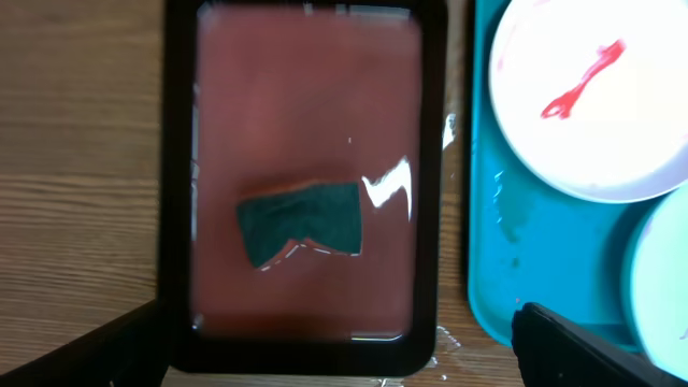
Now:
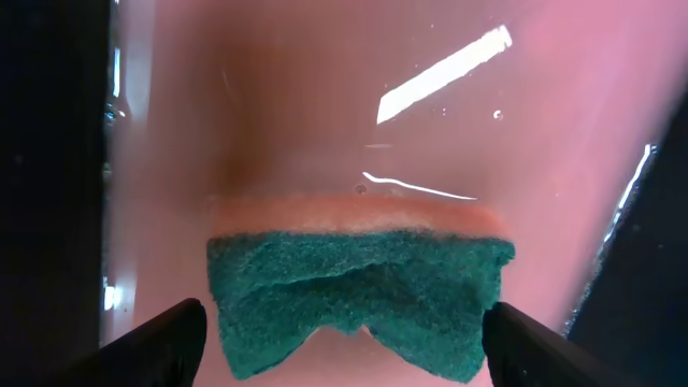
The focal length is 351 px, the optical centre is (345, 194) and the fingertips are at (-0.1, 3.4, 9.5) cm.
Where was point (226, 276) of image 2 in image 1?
[244, 216]
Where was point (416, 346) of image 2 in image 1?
[327, 234]
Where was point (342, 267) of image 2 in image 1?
[289, 202]
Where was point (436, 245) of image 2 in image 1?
[327, 188]
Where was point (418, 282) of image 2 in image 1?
[323, 203]
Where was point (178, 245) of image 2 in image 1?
[222, 215]
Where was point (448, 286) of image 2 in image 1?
[336, 204]
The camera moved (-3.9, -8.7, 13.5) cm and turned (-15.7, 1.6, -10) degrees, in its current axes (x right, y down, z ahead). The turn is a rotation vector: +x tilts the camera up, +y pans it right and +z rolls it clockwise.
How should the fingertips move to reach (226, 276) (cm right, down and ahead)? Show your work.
In image 1: (244, 216)
Lens distortion: small
Without the rotation = (244, 216) rotated by (15.7, -1.6, 10) degrees = (237, 99)
Shift in y = 99 - 276 = -177 px
Pixels from centre = 99 - 194 = -95 px
Depth = (focal length * move down - pixels from centre * move ahead) / shift = (351 * (-8.7) - (-95) * 13.5) / (-177) = (-3053.7 - (-1282.5)) / (-177) = -1771.2 / (-177) = 10.0 cm
Right of the camera = (x - centre x) * depth / focal length = (226 - 345) * 10.0 / 351 = -3.4 cm
Down from the camera = (y - centre y) * depth / focal length = (276 - 194) * 10.0 / 351 = 2.3 cm
From the fingertips = (right, down, depth) - fingertips = (-3.4, 2.3, 10.0) - (-0.1, 3.4, 9.5) = (-3.3, -1.1, 0.5) cm
Between the fingers? maybe
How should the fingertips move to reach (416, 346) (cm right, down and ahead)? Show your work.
In image 1: (327, 234)
Lens distortion: small
Without the rotation = (327, 234) rotated by (15.7, -1.6, 10) degrees = (319, 133)
Shift in y = 133 - 346 = -213 px
Pixels from centre = 133 - 194 = -61 px
Depth = (focal length * move down - pixels from centre * move ahead) / shift = (351 * (-8.7) - (-61) * 13.5) / (-213) = (-3053.7 - (-823.5)) / (-213) = -2230.2 / (-213) = 10.5 cm
Right of the camera = (x - centre x) * depth / focal length = (416 - 345) * 10.5 / 351 = 2.1 cm
Down from the camera = (y - centre y) * depth / focal length = (346 - 194) * 10.5 / 351 = 4.5 cm
From the fingertips = (right, down, depth) - fingertips = (2.1, 4.5, 10.5) - (-0.1, 3.4, 9.5) = (2.2, 1.1, 1.0) cm
Between the fingers? maybe
